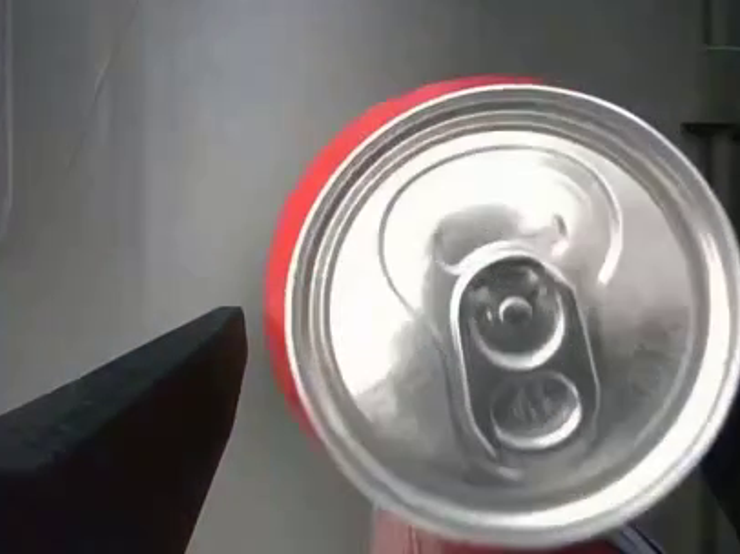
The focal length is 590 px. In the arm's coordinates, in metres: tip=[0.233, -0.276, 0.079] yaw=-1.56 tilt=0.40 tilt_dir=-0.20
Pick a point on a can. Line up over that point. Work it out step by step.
Can: pixel (505, 279)
Spot straight below the gripper: (446, 335)
Error right in the image: about 0.000 m
Error up in the image: about 0.011 m
Image right, in the arm's axes = (cos(yaw), sin(yaw)) = (cos(-1.56), sin(-1.56)) = (0.011, -1.000)
Image up, in the arm's axes = (-sin(yaw), cos(yaw)) = (1.000, 0.011)
Move = error right * image right + error up * image up = 0.000 * (0.011, -1.000) + 0.011 * (1.000, 0.011) = (0.011, 0.000) m
Goal = tip + move = (0.233, -0.276) + (0.011, 0.000) = (0.244, -0.276) m
Distance to move = sqrt(0.011^2 + 0.000^2) = 0.011 m
Lined up to begin with (within 0.02 m)? 0.011 < 0.02, so yes
